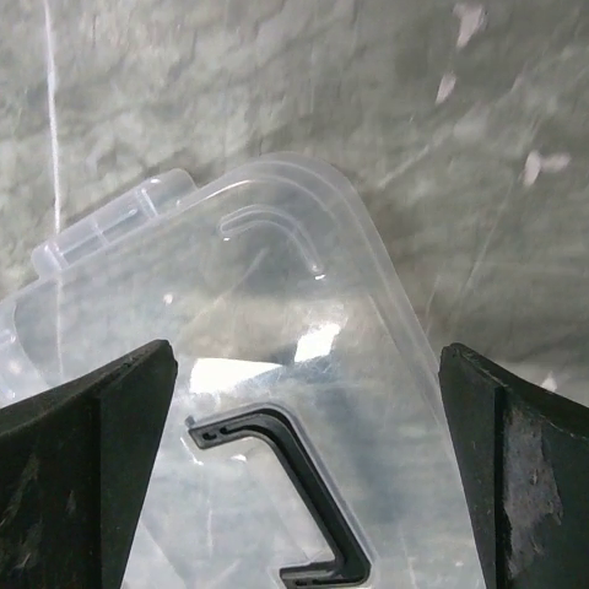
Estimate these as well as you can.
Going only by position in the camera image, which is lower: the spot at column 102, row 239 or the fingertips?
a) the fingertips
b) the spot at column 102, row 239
a
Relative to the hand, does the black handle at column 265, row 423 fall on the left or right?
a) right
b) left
b
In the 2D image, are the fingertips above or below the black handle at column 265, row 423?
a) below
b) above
b
